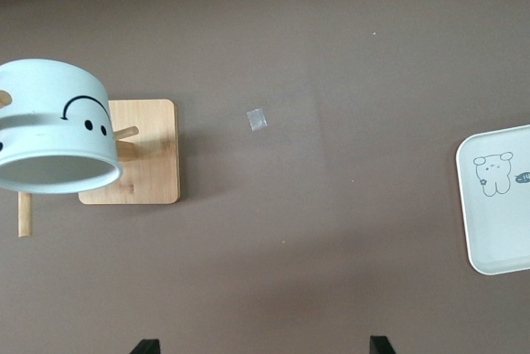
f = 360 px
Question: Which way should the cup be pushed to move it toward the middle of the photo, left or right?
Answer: right

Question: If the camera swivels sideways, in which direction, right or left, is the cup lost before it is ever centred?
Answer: right

